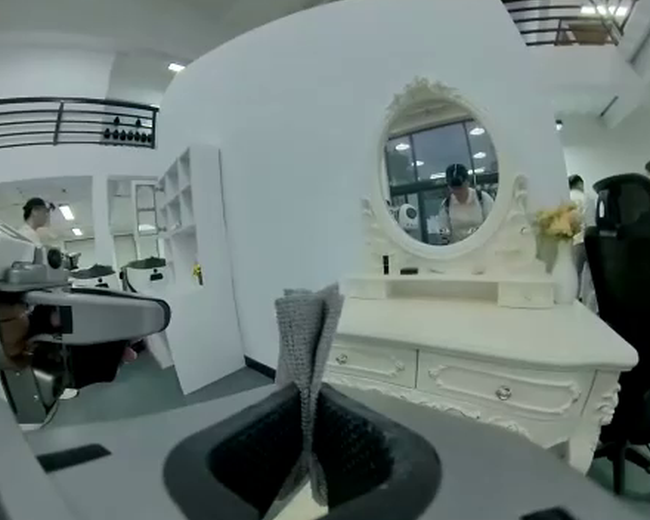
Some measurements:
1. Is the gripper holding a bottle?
No
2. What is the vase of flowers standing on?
A white dressing table
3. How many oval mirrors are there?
One
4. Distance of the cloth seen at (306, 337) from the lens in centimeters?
10 cm
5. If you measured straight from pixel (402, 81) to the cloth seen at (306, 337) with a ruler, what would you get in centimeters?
111 cm
